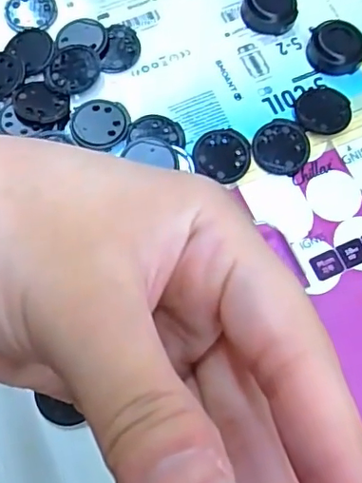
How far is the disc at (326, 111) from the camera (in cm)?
29.3
